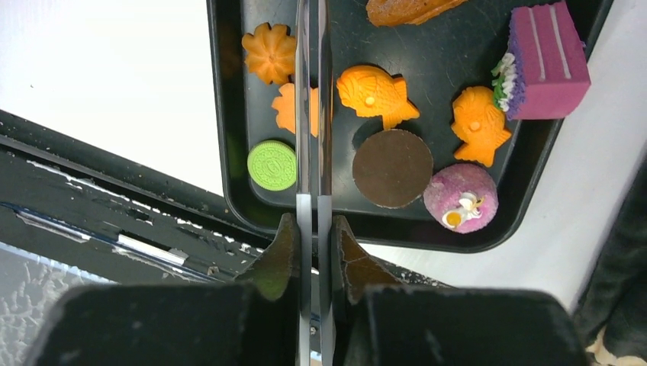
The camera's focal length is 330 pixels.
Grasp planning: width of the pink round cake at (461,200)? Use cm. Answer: about 5.5 cm
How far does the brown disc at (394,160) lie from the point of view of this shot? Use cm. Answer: about 23.8 cm
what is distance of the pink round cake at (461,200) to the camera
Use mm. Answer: about 242 mm
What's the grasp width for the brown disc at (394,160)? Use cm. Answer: about 5.7 cm
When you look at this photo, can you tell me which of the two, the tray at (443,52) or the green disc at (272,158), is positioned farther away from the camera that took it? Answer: the green disc
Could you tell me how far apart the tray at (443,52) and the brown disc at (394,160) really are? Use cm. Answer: about 8.2 cm
